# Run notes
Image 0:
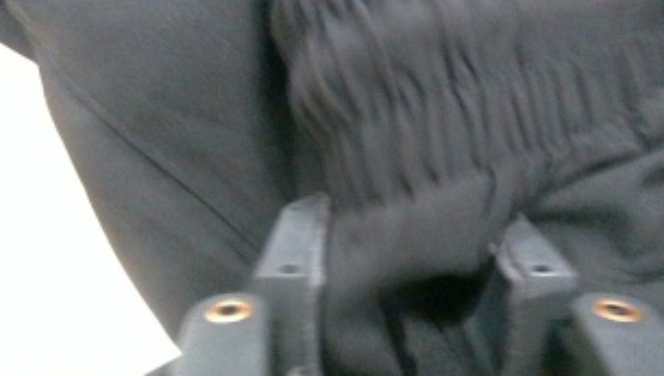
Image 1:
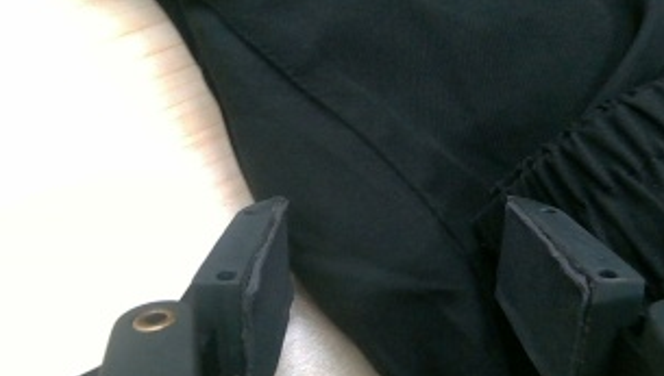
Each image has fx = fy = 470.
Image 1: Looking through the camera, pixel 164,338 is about 6.1 cm away.
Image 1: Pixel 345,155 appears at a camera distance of 11.8 cm.
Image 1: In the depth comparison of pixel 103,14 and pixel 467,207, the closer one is pixel 467,207.
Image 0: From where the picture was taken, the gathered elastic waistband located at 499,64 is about 9.9 cm away.
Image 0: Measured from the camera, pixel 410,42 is 9.5 cm away.
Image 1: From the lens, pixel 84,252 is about 11.8 cm away.
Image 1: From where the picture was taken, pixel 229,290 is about 6.8 cm away.
